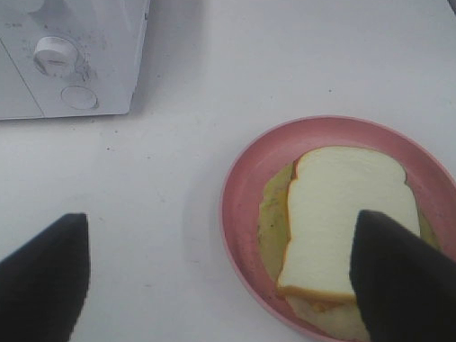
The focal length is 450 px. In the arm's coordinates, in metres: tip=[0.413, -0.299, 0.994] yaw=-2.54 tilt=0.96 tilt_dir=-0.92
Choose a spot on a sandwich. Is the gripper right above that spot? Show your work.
Sandwich: at (337, 209)
Going straight down, the gripper lands: below the image
Gap right in the image ≈ 0.085 m
Gap up in the image ≈ 0.104 m
Image right, in the arm's axes = (cos(yaw), sin(yaw)) = (cos(-2.54), sin(-2.54)) = (-0.824, -0.566)
Image up, in the arm's axes = (-sin(yaw), cos(yaw)) = (0.566, -0.824)
Move = gap right × image right + gap up × image up = 0.085 × (-0.824, -0.566) + 0.104 × (0.566, -0.824) = (-0.011, -0.134) m
Goal = tip + move = (0.413, -0.299) + (-0.011, -0.134) = (0.402, -0.433) m
Distance to move = √((-0.011)² + (-0.134)²) = 0.134 m
Lined up (within 0.02 m)? 0.134 ≥ 0.02, so no
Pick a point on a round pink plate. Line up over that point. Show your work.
Round pink plate: at (247, 190)
Going straight down, the gripper lands: below the image
Gap right in the image ≈ 0.016 m
Gap up in the image ≈ 0.145 m
Image right, in the arm's axes = (cos(yaw), sin(yaw)) = (cos(-2.54), sin(-2.54)) = (-0.824, -0.566)
Image up, in the arm's axes = (-sin(yaw), cos(yaw)) = (0.566, -0.824)
Move = gap right × image right + gap up × image up = 0.016 × (-0.824, -0.566) + 0.145 × (0.566, -0.824) = (0.069, -0.129) m
Goal = tip + move = (0.413, -0.299) + (0.069, -0.129) = (0.482, -0.428) m
Distance to move = √(0.069² + (-0.129)²) = 0.146 m
Lined up already (within 0.02 m)? 0.146 ≥ 0.02, so no
